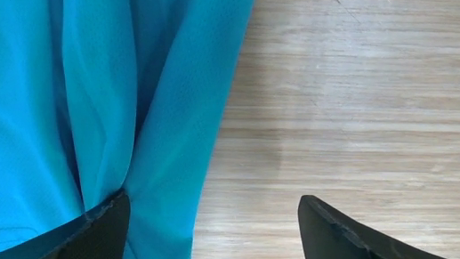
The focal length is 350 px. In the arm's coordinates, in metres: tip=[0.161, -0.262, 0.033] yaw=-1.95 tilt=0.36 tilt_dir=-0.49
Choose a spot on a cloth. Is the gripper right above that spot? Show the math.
Cloth: at (87, 57)
Where the gripper would land: (214, 172)
Error right in the picture ~ -0.045 m
Error up in the picture ~ 0.061 m
Picture right, in the arm's axes = (cos(yaw), sin(yaw)) = (cos(-1.95), sin(-1.95)) = (-0.370, -0.929)
Picture up, in the arm's axes = (-sin(yaw), cos(yaw)) = (0.929, -0.370)
Move = error right * picture right + error up * picture up = -0.045 * (-0.370, -0.929) + 0.061 * (0.929, -0.370) = (0.073, 0.019) m
Target = tip + move = (0.161, -0.262) + (0.073, 0.019) = (0.234, -0.243) m
Length of the move = sqrt(0.073**2 + 0.019**2) = 0.075 m
Lined up (within 0.02 m)? 0.075 >= 0.02, so no
